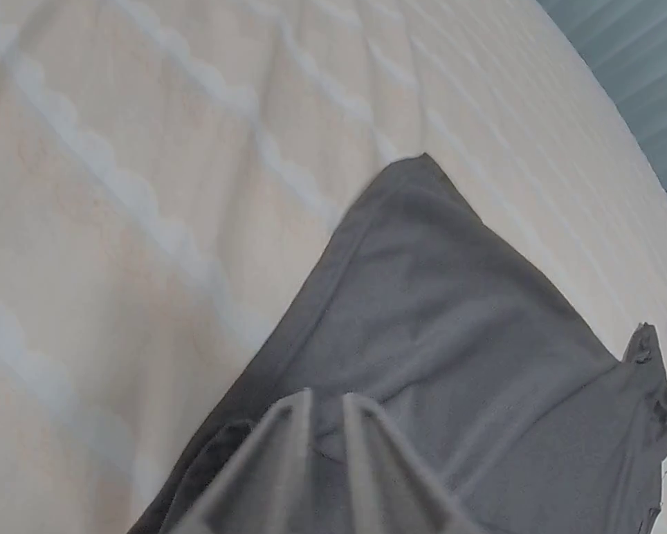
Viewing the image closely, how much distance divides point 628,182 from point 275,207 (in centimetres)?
85.6

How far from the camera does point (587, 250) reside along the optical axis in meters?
0.384

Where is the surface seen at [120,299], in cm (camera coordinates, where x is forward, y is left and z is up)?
(12.9, 8.4, -1.5)

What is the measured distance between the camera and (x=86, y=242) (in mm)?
126

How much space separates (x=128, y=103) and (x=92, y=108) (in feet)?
0.059

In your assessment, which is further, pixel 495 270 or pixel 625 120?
pixel 625 120

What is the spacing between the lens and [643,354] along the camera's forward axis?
1.257 feet

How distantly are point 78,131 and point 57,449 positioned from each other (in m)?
0.131

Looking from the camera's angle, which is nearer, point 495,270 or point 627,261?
point 495,270

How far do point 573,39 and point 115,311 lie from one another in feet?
5.714

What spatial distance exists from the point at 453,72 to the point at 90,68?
326 millimetres

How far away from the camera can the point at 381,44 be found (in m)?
0.270

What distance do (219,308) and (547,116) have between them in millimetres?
522

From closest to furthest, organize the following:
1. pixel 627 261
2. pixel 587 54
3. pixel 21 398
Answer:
pixel 21 398
pixel 627 261
pixel 587 54

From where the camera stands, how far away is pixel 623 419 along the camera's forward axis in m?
0.325

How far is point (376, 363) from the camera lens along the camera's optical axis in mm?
180

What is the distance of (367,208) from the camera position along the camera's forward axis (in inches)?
7.95

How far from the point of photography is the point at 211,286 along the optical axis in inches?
6.00

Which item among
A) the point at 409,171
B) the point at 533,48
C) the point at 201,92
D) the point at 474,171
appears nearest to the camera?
the point at 201,92

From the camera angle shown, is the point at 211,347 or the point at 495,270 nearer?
the point at 211,347

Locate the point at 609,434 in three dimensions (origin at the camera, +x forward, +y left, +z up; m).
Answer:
(0.298, -0.276, -0.178)

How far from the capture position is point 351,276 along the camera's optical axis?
0.622ft

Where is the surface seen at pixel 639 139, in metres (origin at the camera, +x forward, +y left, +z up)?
(1.267, -1.407, 0.531)
